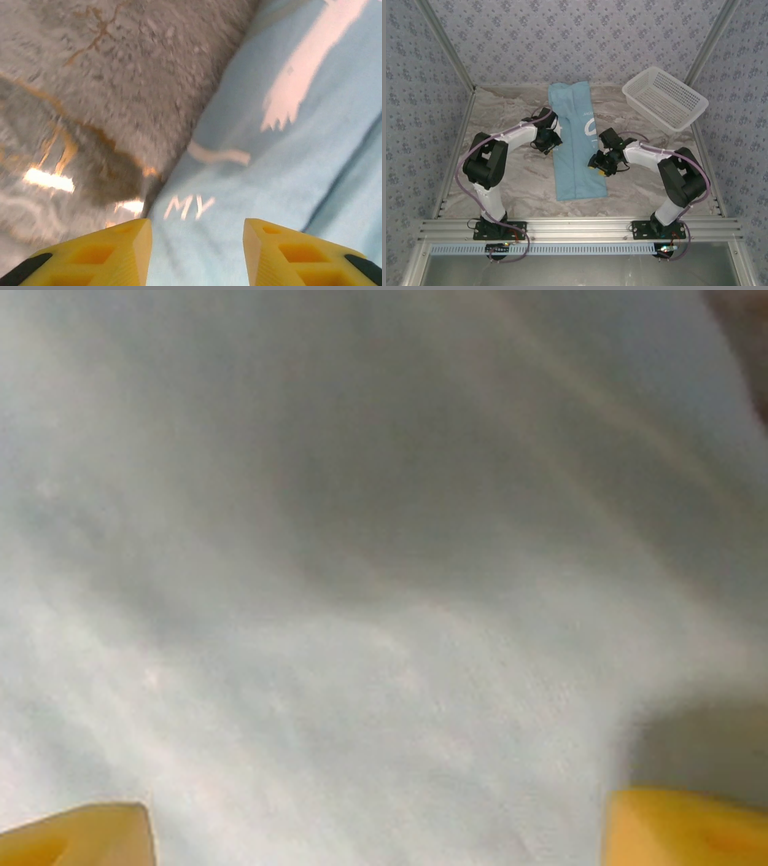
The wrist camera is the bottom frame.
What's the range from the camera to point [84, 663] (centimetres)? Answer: 13.1
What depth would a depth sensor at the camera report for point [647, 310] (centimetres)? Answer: 7.2
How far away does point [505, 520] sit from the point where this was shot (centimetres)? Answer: 8.6
